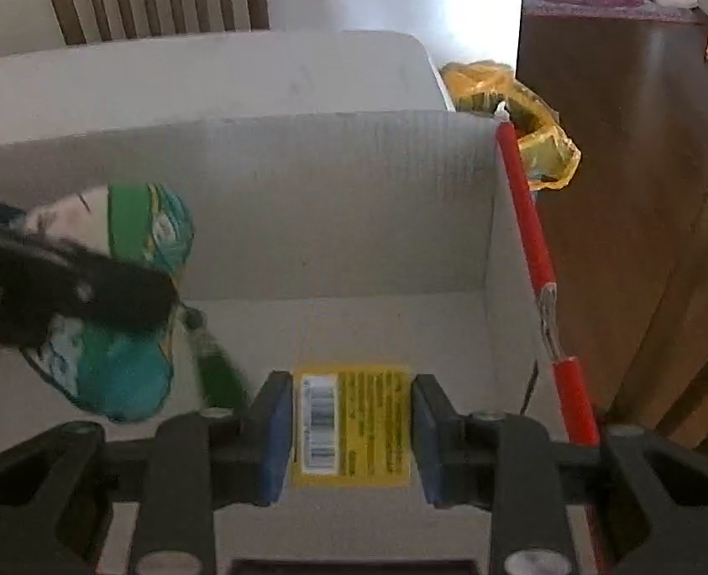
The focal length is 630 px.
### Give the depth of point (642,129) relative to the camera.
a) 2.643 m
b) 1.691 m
b

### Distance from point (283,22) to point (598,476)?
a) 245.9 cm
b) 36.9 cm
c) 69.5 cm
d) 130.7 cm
d

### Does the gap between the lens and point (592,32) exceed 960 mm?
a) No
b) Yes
b

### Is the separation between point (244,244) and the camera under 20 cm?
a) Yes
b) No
b

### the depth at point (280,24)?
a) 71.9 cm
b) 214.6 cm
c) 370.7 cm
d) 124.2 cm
d

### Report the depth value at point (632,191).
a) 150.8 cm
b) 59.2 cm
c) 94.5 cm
a

